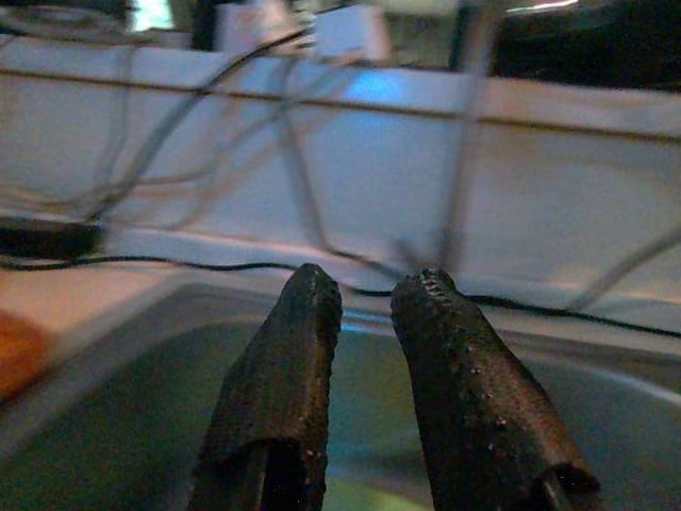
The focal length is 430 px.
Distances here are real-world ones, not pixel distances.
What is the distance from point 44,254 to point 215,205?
192 millimetres

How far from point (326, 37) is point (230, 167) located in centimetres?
16.1

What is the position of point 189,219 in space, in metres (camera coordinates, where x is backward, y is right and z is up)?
(-0.481, -0.169, 0.037)

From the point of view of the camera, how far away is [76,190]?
1.581 feet

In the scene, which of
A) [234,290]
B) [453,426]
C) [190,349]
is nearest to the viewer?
[453,426]

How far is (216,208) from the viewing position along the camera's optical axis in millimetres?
470

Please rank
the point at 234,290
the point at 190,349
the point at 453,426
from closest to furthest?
the point at 453,426 → the point at 190,349 → the point at 234,290

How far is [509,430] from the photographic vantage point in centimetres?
5.7

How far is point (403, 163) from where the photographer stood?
0.420 metres

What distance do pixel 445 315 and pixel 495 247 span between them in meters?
0.392

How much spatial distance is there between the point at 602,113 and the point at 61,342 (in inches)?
19.00

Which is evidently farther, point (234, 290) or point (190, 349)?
point (234, 290)

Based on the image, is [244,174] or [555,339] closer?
[555,339]

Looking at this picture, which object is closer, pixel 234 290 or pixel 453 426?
pixel 453 426

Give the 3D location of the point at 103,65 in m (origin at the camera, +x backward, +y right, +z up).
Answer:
(-0.439, -0.245, 0.195)

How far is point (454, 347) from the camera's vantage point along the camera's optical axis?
7.0cm

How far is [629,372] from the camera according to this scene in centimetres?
35.4

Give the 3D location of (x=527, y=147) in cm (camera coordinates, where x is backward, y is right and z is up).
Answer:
(-40.7, 18.2, 10.1)

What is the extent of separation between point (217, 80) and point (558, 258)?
1.277 feet

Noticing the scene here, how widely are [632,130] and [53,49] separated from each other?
0.581 meters

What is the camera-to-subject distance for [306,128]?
42.3 centimetres

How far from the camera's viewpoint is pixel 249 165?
1.457 ft

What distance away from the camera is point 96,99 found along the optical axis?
1.478 feet
